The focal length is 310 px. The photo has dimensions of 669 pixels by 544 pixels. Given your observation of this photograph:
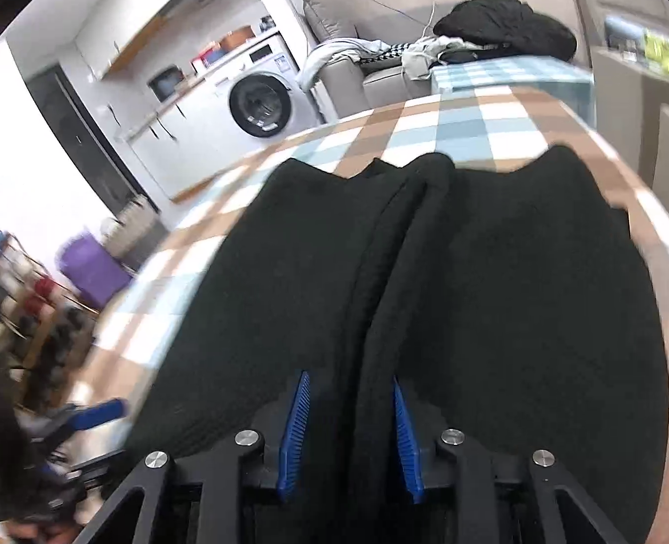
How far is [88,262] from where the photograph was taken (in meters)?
1.23

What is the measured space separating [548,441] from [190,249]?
463 millimetres

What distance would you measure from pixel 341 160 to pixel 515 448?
38.7 cm

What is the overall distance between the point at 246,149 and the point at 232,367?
246.9cm

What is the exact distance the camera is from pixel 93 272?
49.61 inches

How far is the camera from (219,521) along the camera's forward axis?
0.04m

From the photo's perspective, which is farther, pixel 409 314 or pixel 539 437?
pixel 409 314

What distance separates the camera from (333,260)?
19.5 centimetres

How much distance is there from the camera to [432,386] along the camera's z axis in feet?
0.39

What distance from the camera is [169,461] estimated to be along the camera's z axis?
57 millimetres

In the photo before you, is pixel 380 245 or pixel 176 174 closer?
pixel 380 245

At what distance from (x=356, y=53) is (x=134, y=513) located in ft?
6.57

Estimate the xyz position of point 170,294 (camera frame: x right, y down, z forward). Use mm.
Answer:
(-209, 25, 346)

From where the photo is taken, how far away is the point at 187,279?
0.35 metres

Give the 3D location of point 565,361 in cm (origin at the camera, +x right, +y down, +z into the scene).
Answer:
(10.2, 3.7, 10.2)

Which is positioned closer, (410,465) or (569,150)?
(410,465)

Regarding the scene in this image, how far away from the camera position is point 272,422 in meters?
0.08

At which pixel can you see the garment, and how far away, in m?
(509, 311), 0.131 m
